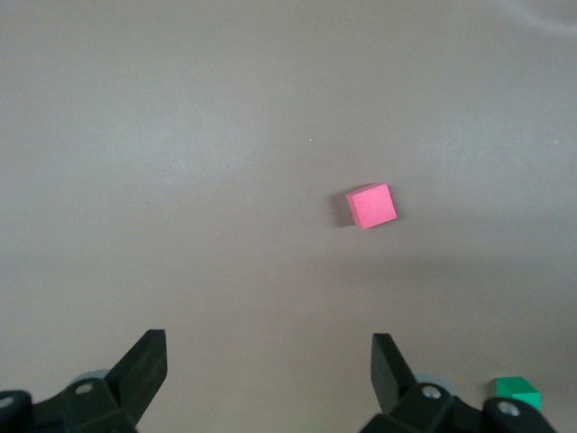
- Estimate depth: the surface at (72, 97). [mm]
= 605
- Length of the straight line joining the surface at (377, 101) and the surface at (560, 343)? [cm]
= 57.2
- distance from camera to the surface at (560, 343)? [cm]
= 65.8
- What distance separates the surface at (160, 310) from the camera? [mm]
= 653
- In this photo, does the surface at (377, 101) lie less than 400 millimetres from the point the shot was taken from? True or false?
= false
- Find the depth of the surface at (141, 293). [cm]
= 64.9
